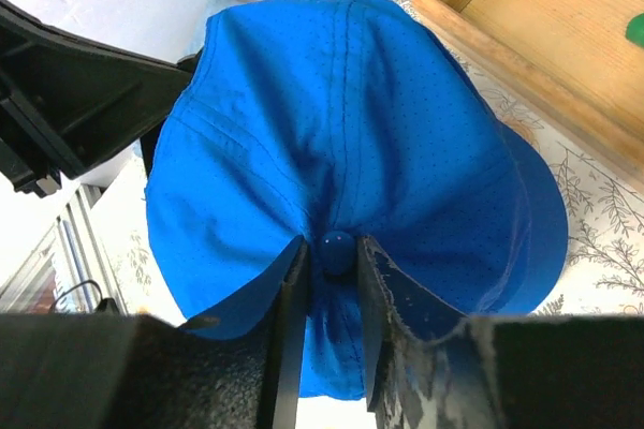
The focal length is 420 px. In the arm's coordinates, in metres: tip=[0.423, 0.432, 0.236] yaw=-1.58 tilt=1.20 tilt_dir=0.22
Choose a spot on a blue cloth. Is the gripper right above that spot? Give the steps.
Blue cloth: at (326, 117)
Spot straight below the gripper: (334, 241)
Error right in the image ≈ 0.001 m
Error up in the image ≈ 0.045 m
Image right, in the arm's axes = (cos(yaw), sin(yaw)) = (cos(-1.58), sin(-1.58)) = (-0.009, -1.000)
Image up, in the arm's axes = (-sin(yaw), cos(yaw)) = (1.000, -0.009)
Move = error right × image right + error up × image up = 0.001 × (-0.009, -1.000) + 0.045 × (1.000, -0.009) = (0.045, -0.001) m
New position = tip + move = (0.423, 0.432) + (0.045, -0.001) = (0.468, 0.431) m
Length of the move = √(0.045² + (-0.001)²) = 0.045 m
Lined up (within 0.02 m)? 0.045 ≥ 0.02, so no
